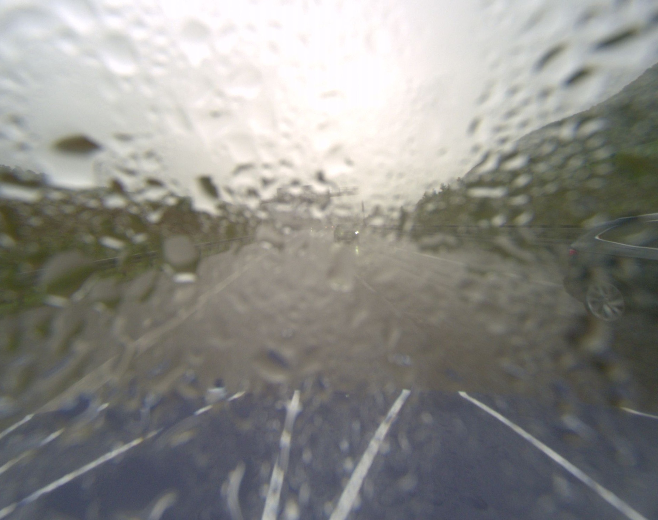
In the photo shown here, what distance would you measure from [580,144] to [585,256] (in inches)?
2591

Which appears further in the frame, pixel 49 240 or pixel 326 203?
pixel 326 203

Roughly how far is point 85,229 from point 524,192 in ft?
232

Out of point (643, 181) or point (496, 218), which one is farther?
point (496, 218)

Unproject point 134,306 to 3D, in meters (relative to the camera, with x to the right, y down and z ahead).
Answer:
(-4.35, 1.01, 6.86)

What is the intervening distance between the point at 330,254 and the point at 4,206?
53.1ft

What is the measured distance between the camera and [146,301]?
7342 millimetres

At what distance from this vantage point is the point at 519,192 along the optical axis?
65984mm

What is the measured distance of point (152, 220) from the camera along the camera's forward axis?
27.0 metres

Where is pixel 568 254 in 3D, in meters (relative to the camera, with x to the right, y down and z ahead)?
(3.63, -0.12, 5.35)

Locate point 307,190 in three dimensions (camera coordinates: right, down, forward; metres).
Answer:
(-4.90, -14.73, 66.29)

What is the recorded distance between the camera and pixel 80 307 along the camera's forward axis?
6852 millimetres

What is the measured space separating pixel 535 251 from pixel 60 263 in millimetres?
15582

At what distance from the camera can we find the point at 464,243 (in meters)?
20.9

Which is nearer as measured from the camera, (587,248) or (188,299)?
(587,248)

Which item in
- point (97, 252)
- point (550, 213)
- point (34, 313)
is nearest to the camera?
point (34, 313)

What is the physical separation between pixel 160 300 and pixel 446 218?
270 feet

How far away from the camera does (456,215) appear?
78761mm

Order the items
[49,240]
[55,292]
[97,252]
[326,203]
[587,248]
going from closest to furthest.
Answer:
1. [587,248]
2. [55,292]
3. [49,240]
4. [97,252]
5. [326,203]

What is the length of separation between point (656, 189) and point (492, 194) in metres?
42.3

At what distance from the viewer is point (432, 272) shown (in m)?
10.8

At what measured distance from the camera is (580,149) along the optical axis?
2189 inches

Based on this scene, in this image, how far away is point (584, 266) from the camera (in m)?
5.14
